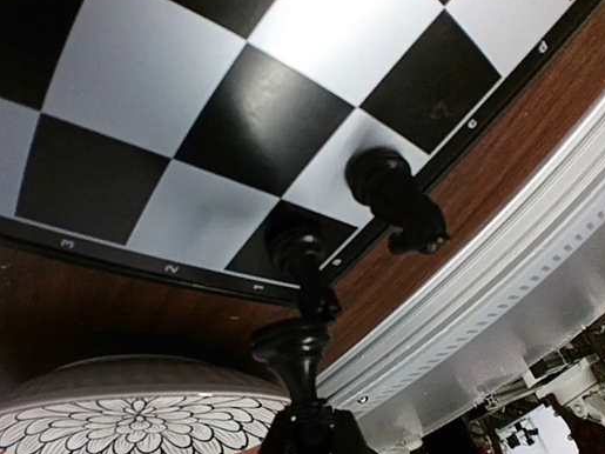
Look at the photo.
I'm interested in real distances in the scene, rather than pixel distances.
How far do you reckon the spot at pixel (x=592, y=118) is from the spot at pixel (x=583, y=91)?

Around 2.0 cm, point to point.

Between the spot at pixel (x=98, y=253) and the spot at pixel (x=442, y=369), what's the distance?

They're about 33.2 cm apart.

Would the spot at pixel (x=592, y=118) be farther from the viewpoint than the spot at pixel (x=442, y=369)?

No

